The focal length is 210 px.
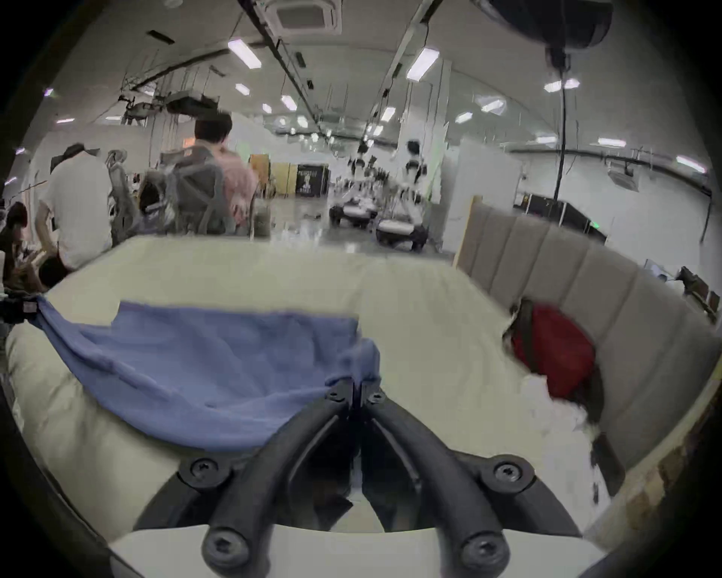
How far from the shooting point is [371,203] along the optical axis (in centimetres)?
373.9

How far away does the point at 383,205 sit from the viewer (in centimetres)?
369.8

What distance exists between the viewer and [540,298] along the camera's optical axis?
48.5 cm

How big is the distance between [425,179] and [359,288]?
2.757m

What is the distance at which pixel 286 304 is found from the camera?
0.515 meters

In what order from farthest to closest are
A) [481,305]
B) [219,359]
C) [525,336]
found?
[481,305] → [525,336] → [219,359]

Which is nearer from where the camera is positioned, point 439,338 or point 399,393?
point 399,393

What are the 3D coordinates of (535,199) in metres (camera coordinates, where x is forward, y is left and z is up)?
(2.875, -3.244, 1.667)

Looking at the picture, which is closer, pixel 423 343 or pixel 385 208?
pixel 423 343

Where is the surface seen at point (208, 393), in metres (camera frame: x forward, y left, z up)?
(0.242, 0.228, -0.155)

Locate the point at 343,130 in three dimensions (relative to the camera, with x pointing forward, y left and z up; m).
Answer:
(6.216, 0.619, 5.638)

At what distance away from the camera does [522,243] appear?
0.572 m

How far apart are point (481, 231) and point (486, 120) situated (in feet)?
25.111

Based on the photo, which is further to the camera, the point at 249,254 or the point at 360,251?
the point at 360,251

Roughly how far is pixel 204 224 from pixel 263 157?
93.4 centimetres

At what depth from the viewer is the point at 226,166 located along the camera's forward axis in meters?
0.788

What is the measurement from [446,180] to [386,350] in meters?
3.226

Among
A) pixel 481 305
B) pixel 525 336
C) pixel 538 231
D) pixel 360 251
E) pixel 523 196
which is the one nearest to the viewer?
pixel 525 336

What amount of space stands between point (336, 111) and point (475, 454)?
870.6 centimetres

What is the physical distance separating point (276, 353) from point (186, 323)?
22.9 centimetres

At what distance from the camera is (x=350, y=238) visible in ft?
9.883

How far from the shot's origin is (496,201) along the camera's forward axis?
8.112ft

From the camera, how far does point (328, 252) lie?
90.2 cm
